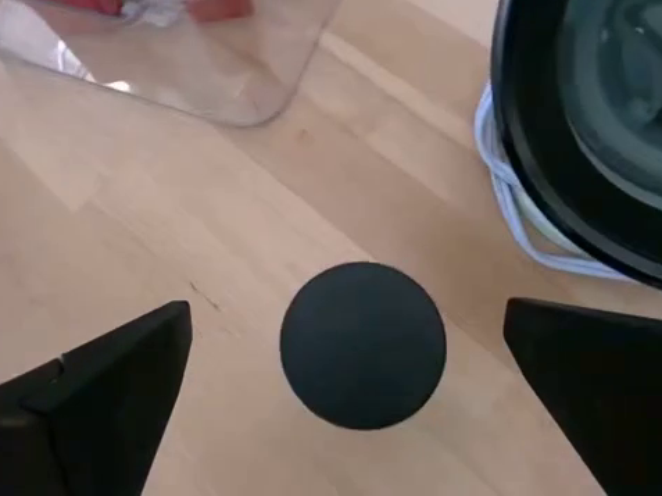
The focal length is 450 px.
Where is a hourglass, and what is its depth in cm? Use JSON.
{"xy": [362, 345], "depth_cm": 12.4}
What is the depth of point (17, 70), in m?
0.304
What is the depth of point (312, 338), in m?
0.127
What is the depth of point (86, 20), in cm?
30.4
